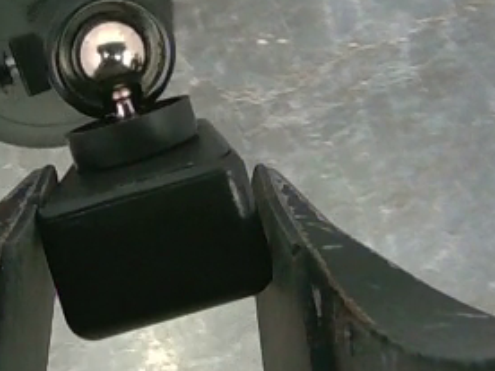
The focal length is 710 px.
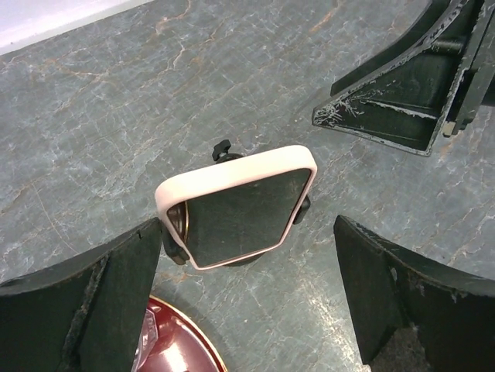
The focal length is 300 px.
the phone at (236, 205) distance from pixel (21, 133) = 398 millimetres.
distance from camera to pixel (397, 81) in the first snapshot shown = 367 millimetres.
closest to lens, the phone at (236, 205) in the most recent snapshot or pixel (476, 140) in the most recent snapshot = The phone at (236, 205) in the most recent snapshot.
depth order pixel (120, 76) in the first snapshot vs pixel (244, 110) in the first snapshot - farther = Pixel (244, 110) in the first snapshot.
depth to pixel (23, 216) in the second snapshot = 366 millimetres.
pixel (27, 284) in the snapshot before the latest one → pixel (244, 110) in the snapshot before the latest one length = 238 millimetres.
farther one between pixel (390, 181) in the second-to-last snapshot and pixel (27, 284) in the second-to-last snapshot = Pixel (390, 181) in the second-to-last snapshot.
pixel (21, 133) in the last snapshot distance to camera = 399 millimetres.
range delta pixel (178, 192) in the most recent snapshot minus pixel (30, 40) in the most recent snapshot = -320 millimetres.
